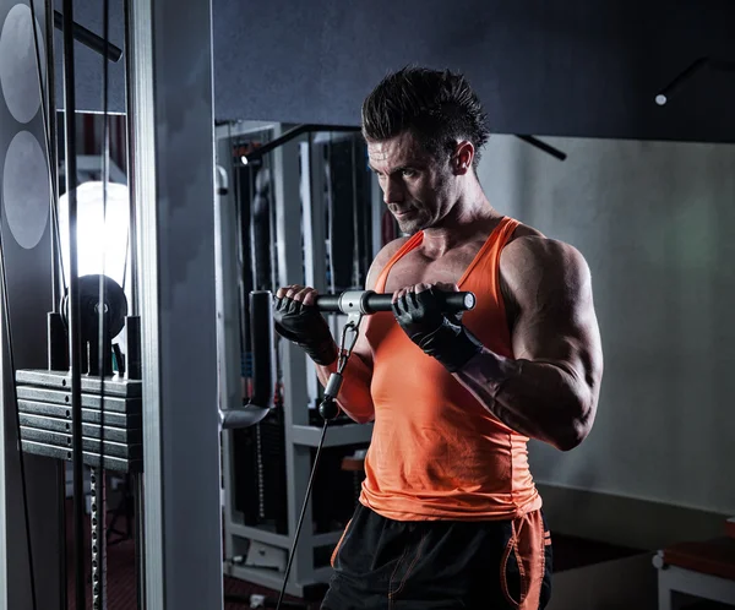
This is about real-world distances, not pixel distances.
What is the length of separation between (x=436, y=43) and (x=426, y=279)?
46.7 inches

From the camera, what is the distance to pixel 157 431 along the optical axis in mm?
1202

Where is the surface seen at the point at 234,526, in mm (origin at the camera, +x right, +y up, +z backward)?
(-622, -1035, -4543)

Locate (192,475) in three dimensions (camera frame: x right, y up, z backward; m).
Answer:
(-0.22, -0.21, -1.22)

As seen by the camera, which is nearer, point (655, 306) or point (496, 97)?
point (496, 97)

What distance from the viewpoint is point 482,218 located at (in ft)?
5.82

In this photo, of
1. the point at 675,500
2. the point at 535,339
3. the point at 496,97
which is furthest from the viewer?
the point at 675,500

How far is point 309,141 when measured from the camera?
4297mm

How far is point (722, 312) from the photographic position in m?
4.38

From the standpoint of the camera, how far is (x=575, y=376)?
1.52 metres

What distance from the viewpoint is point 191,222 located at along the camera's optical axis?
1217mm

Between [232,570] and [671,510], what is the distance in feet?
6.78

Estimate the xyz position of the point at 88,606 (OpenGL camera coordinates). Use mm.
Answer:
(-1256, -1361, -4375)

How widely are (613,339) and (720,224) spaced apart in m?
0.80

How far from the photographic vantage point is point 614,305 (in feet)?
15.8

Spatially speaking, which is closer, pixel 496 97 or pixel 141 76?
pixel 141 76

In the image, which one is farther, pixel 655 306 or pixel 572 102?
pixel 655 306

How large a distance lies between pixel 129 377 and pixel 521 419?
0.60 meters

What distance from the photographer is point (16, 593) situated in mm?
1656

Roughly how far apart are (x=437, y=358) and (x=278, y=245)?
2743mm

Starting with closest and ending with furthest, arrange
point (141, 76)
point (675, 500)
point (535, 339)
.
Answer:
point (141, 76) < point (535, 339) < point (675, 500)

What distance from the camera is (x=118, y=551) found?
490 centimetres

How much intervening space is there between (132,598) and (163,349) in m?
3.23
